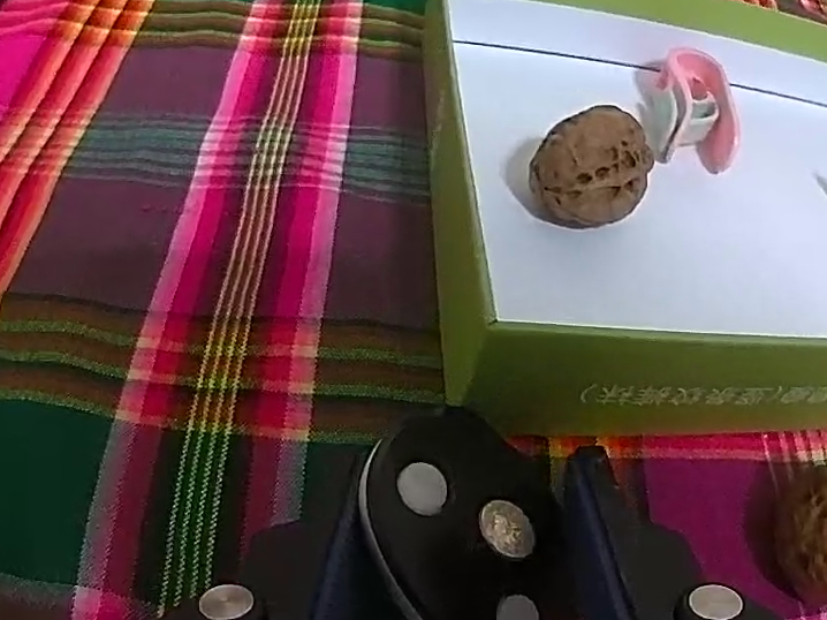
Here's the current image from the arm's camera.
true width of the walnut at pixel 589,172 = 3.0 cm
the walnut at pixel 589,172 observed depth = 16.0 cm
